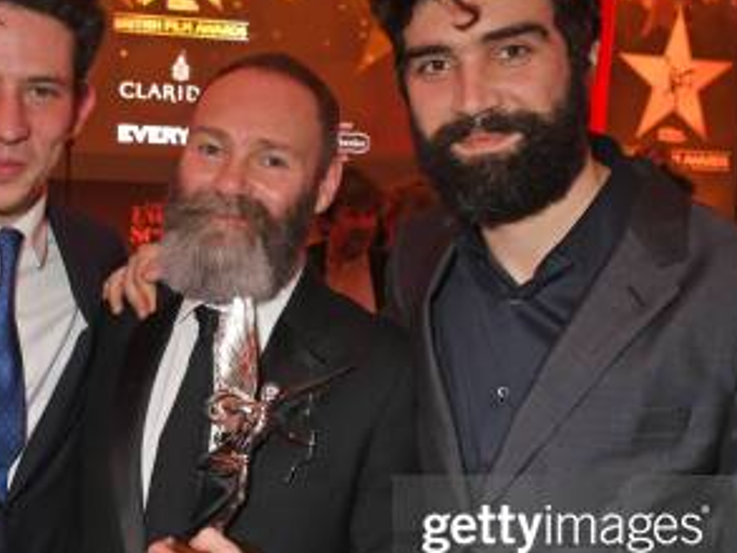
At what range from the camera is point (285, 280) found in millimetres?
2174

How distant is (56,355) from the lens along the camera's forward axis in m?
2.27

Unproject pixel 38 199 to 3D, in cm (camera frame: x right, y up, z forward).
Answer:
(-62, 15, 233)

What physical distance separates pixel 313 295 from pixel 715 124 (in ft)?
34.0

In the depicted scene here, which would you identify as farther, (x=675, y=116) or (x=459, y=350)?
(x=675, y=116)

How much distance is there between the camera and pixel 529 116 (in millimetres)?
1911

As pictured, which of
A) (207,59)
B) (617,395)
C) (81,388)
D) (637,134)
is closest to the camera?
(617,395)

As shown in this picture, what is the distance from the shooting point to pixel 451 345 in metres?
1.99

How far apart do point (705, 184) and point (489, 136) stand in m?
10.5

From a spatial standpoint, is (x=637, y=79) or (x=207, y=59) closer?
(x=207, y=59)

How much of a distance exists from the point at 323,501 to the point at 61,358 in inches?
23.5

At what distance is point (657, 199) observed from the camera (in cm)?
187

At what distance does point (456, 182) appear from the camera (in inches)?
75.4

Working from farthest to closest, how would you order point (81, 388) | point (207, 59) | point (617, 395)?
point (207, 59)
point (81, 388)
point (617, 395)

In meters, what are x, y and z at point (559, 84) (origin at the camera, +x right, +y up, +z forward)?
(0.29, 0.29, 1.97)

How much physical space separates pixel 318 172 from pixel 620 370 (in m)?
0.83

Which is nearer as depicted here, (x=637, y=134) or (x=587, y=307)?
(x=587, y=307)

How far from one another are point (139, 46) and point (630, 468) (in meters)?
8.11

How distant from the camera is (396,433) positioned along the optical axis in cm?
206

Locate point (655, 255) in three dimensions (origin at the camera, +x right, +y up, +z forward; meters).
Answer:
(0.40, 0.03, 1.78)

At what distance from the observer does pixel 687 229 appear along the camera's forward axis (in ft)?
5.94

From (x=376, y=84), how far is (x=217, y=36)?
54.7 inches

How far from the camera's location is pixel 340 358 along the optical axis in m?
2.06
